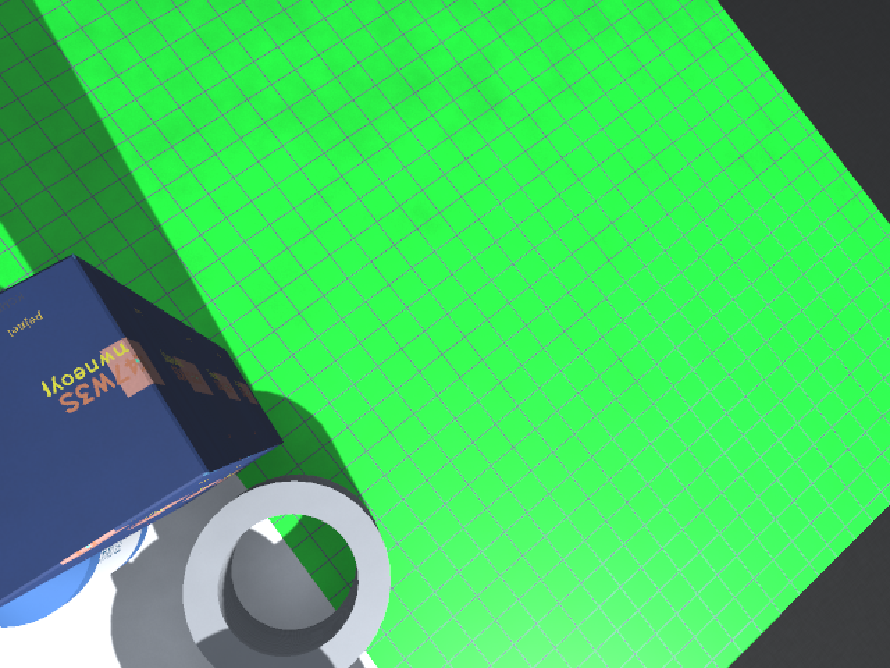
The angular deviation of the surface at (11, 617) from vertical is 36 deg.
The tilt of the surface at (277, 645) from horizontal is 90 deg.
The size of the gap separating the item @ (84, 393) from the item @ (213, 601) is 13 millimeters.
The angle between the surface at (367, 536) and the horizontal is 0 deg.
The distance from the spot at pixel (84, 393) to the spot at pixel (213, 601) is 229 millimeters.
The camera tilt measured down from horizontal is 78 deg.
